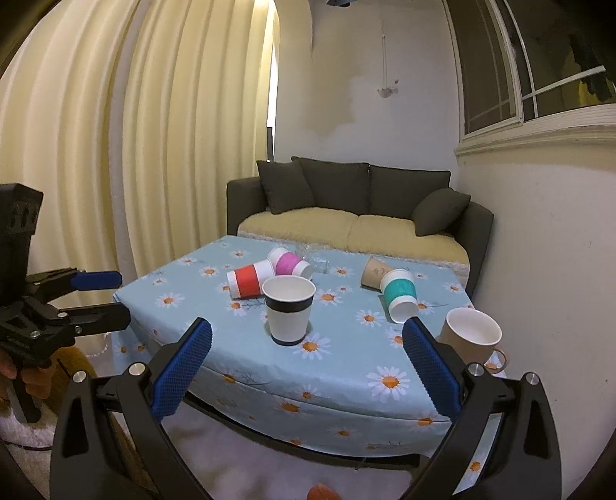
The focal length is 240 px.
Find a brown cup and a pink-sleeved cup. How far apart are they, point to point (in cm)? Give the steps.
Brown cup: pixel (375, 269), depth ≈ 49.7 cm
Pink-sleeved cup: pixel (285, 262), depth ≈ 51.5 cm
Difference in the image plane ≈ 19.6 cm
Depth difference = 51.5 - 49.7 = 1.8 cm
Total distance = √(difference in the image plane² + depth difference²) = √(19.6² + 1.8²) = 19.7 cm
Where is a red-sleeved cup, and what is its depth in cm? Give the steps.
Position in the image: (246, 280)
Opposite edges: (229, 288), (274, 273)
Size in pixels = √((274 - 229)² + (288 - 273)²) = 47 px
True size ≈ 9.2 cm
Depth = focal length × true size / size in pixels = 240 × 9.2 / 47 = 47.0 cm
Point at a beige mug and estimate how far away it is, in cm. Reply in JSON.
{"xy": [469, 330], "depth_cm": 28.0}
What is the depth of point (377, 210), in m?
1.451
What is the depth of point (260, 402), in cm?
32.6
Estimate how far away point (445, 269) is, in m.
0.633
